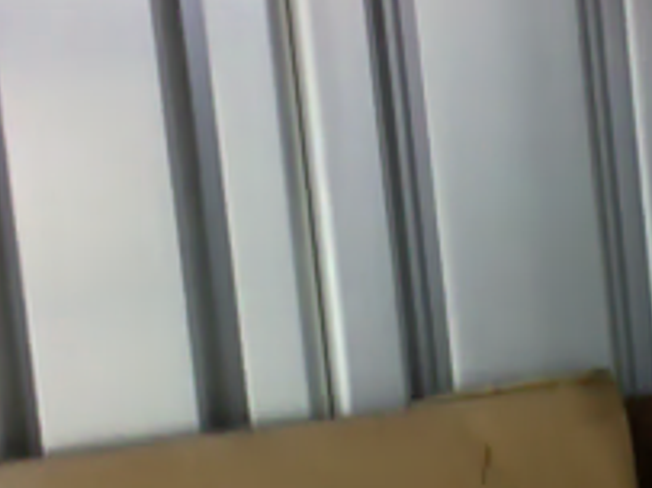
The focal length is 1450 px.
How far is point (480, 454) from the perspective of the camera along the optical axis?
26.9 centimetres

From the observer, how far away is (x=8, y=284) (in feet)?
0.94

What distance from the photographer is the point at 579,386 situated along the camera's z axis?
0.27 m

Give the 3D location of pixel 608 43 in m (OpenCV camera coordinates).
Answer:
(0.054, -0.038, 0.275)

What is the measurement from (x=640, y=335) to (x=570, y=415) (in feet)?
0.07

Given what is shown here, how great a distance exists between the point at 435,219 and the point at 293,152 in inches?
1.18

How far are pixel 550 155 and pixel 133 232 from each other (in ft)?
0.27

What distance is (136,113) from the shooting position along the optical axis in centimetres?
28.4

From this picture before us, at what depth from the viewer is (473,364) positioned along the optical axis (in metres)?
0.28

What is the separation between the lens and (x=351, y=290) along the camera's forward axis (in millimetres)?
280

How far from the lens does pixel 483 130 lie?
0.28 metres

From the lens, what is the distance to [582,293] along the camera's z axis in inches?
10.83

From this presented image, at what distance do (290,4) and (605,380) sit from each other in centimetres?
9.3

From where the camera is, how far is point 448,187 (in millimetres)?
278

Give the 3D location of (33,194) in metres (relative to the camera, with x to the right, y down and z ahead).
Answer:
(-0.055, -0.009, 0.286)

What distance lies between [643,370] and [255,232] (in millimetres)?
79

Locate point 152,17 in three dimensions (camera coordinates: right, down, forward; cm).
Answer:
(-3.2, -4.3, 28.4)
